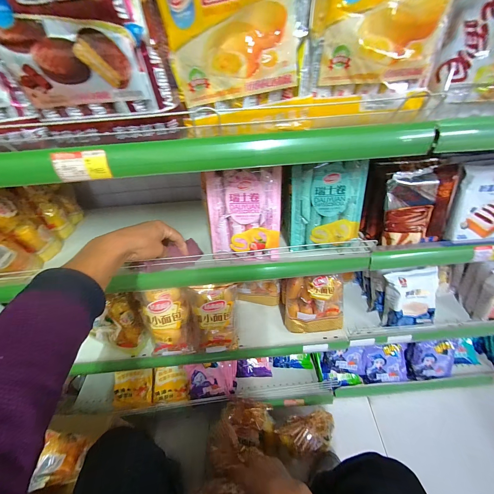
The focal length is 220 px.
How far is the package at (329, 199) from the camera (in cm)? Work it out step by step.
Edges: (329, 162), (329, 245)
True size ≈ 16.6 cm
Size in the image = 245 − 162 = 83 px
Distance from the camera = focal length × true size / size in the image = 220 × 16.6 / 83 = 44.0 cm
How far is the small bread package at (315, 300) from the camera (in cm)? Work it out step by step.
Edges: (281, 304), (343, 304)
True size ≈ 16.1 cm
Size in the image = 343 − 281 = 62 px
Distance from the camera = focal length × true size / size in the image = 220 × 16.1 / 62 = 57.1 cm
